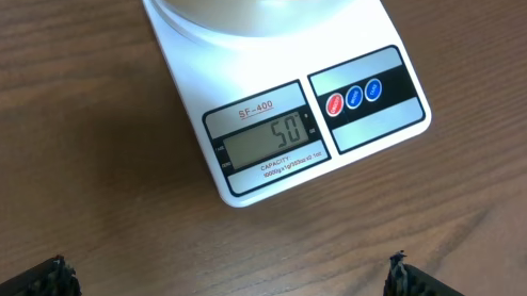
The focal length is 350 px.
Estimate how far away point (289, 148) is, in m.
0.217
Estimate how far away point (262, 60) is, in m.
0.221
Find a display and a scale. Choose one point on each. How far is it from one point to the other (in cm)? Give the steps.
Display: pixel (278, 134), depth ≈ 21.7 cm
Scale: pixel (305, 100), depth ≈ 22.1 cm
Offset in the image plane ≈ 2.8 cm
Depth offset = 22.1 - 21.7 = 0.4 cm
Straight-line distance = √(offset in the image plane² + depth offset²) = √(2.8² + 0.4²) = 2.8 cm
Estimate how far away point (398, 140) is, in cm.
22.5
